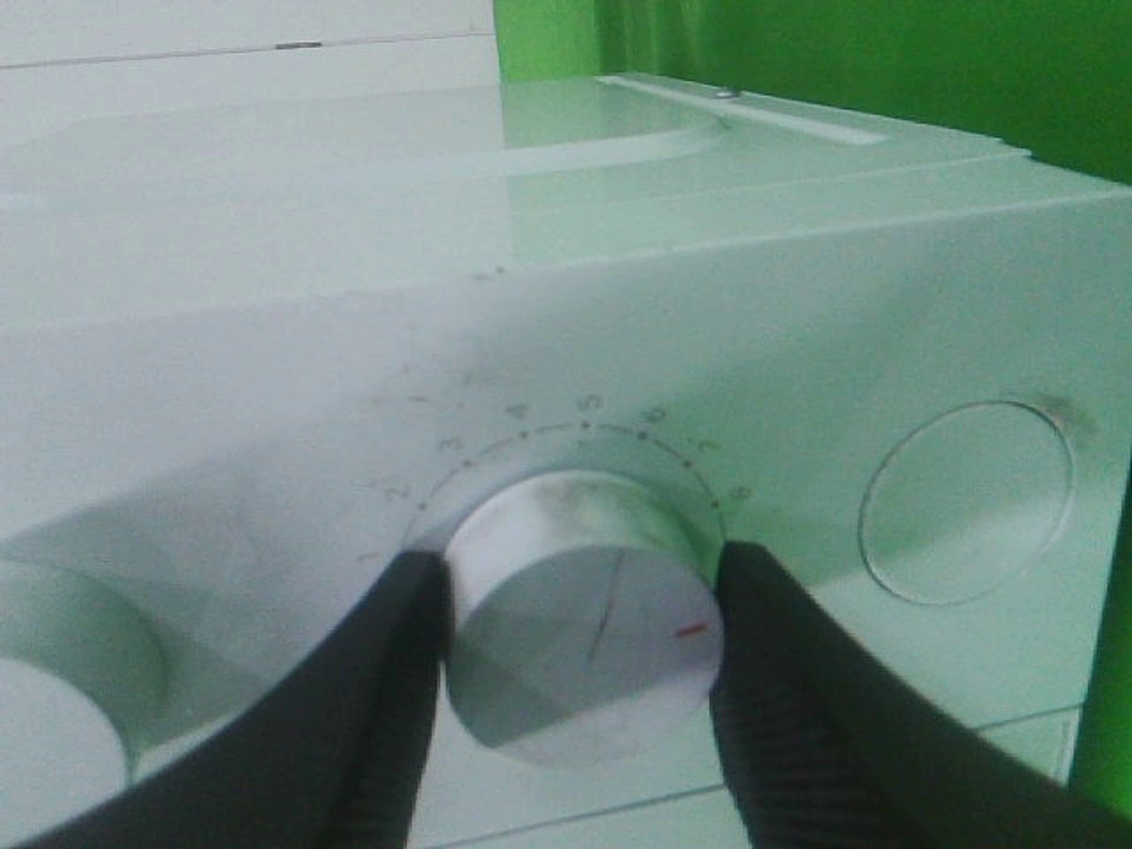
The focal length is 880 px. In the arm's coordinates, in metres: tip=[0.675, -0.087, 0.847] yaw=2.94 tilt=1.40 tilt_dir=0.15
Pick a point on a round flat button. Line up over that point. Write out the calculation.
Round flat button: at (964, 501)
Going straight down, the gripper lands at: (567, 621)
Offset right in the picture ≈ -0.008 m (as if seen from straight overhead; perspective puts the point's pixel right of the landing spot)
Offset up in the picture ≈ 0.003 m
Picture right, in the arm's axes = (cos(yaw), sin(yaw)) = (cos(2.94), sin(2.94)) = (-0.980, 0.200)
Picture up, in the arm's axes = (-sin(yaw), cos(yaw)) = (-0.200, -0.980)
Move = offset right × picture right + offset up × picture up = -0.008 × (-0.980, 0.200) + 0.003 × (-0.200, -0.980) = (0.007, -0.005) m
New position = tip + move = (0.675, -0.087) + (0.007, -0.005) = (0.682, -0.092) m
Length of the move = √(0.007² + (-0.005)²) = 0.009 m
Lined up to begin with (within 0.02 m)? 0.009 < 0.02, so yes
